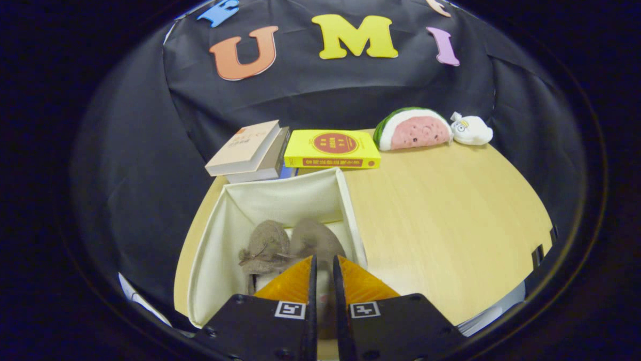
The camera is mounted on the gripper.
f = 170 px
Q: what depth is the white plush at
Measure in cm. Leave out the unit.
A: 43.3
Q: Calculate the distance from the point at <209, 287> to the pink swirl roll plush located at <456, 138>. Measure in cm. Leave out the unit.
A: No pink swirl roll plush in view.
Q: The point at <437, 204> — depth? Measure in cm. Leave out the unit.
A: 32.5
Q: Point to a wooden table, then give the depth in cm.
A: <443, 211>, 30.5 centimeters
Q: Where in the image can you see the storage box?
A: <219, 238>
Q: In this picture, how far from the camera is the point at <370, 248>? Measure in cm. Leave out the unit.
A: 27.1
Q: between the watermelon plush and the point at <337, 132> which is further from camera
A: point at <337, 132>
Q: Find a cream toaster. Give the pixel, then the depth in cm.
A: Cream toaster not visible.
